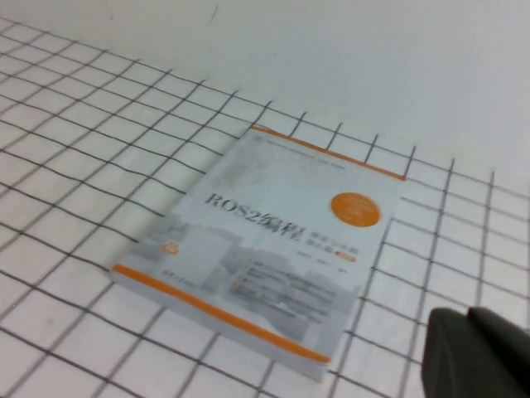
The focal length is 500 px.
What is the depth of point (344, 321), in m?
0.40
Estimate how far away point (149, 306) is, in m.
0.40
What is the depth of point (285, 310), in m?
0.40
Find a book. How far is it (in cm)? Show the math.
Location: (262, 256)
Opposite edges: (187, 194), (365, 281)
Size in the image = sqrt((365 - 187)**2 + (281 - 194)**2) = 198 px
Actual size ~ 18.5 cm
Distance from the camera = focal length * actual size / size in the image = 500 * 18.5 / 198 = 46.7 cm
